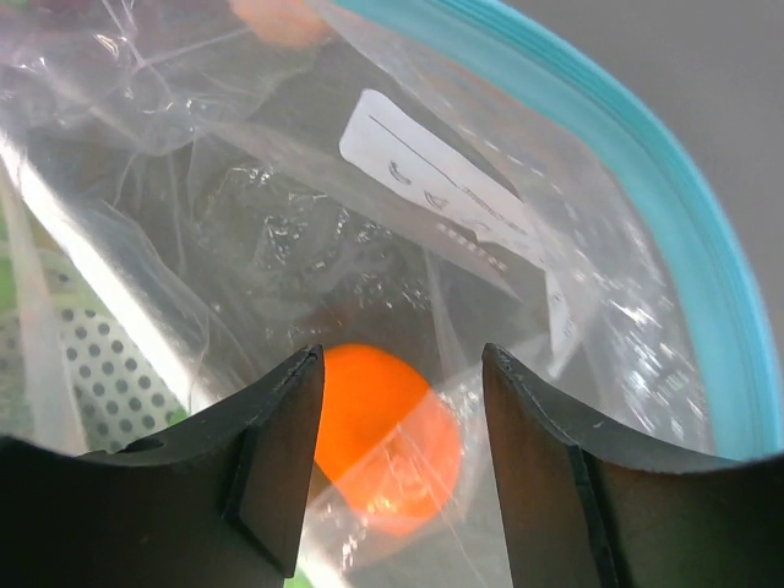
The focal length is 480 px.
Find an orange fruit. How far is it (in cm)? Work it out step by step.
Pixel: (387, 446)
Edge pixels: (380, 529), (397, 357)
Size in pixels = √((397 - 380)² + (529 - 357)²) = 173 px
True size ≈ 7.1 cm
Distance from the camera = focal length · true size / size in pixels = 480 · 7.1 / 173 = 19.7 cm
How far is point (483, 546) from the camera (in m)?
0.254
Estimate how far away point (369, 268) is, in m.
0.260
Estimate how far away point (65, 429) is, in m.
0.249
